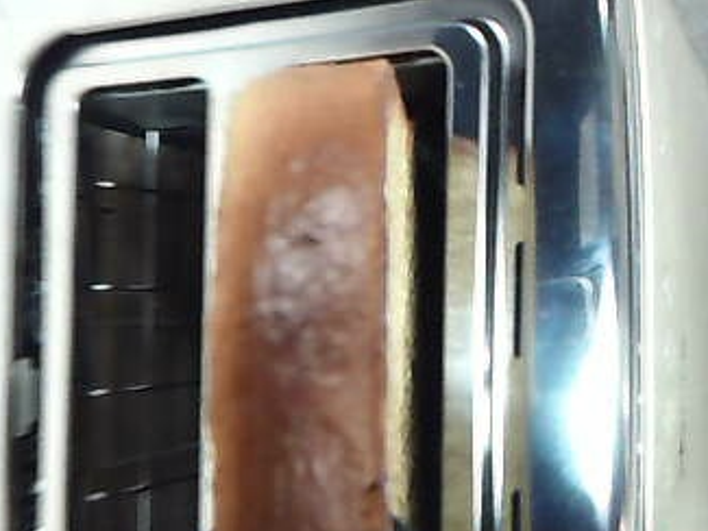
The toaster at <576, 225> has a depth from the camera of 17.6 cm.
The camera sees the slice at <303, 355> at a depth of 8.7 cm.
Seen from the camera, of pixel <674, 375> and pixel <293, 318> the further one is pixel <674, 375>.
